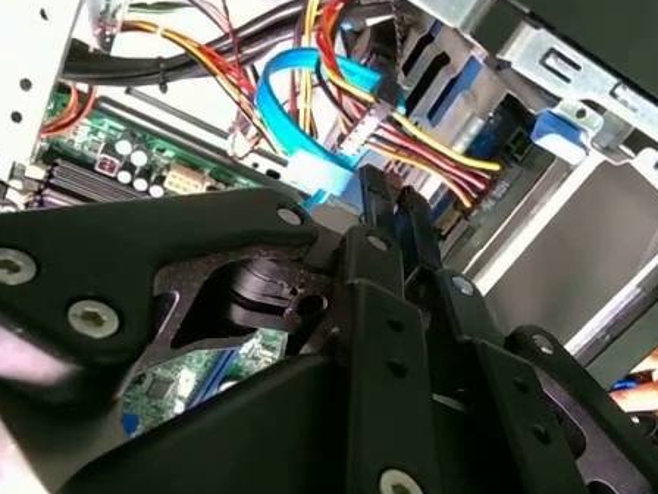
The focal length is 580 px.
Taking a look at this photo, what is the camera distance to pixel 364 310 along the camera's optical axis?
0.093 metres

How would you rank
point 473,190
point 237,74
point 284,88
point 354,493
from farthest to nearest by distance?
1. point 284,88
2. point 237,74
3. point 473,190
4. point 354,493

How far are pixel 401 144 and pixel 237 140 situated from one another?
166 mm

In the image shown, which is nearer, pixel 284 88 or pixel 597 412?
pixel 597 412

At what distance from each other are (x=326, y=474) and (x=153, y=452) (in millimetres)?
21

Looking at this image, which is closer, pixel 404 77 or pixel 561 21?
pixel 561 21

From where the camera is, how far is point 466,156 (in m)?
0.181

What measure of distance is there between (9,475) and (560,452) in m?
0.072

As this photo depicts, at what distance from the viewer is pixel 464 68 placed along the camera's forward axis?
211mm

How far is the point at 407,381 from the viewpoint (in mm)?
83

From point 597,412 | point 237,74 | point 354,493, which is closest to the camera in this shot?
point 354,493

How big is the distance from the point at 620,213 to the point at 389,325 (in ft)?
0.613

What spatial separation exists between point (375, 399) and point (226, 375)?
36.1 centimetres

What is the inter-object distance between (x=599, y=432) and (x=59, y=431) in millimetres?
88

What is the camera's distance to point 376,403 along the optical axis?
7.6cm

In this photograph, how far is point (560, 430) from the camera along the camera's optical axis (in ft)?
0.288

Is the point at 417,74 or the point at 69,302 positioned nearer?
the point at 69,302

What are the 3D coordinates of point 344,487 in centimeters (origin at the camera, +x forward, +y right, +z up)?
(6.3, 0.2, -2.6)

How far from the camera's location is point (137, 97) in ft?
1.019

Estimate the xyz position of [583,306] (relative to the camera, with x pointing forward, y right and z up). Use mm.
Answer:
(241, 107, -25)

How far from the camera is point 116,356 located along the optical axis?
0.068 meters

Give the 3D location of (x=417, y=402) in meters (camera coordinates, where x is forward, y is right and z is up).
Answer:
(0.080, 0.012, -0.021)

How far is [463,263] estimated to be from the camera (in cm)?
20.8
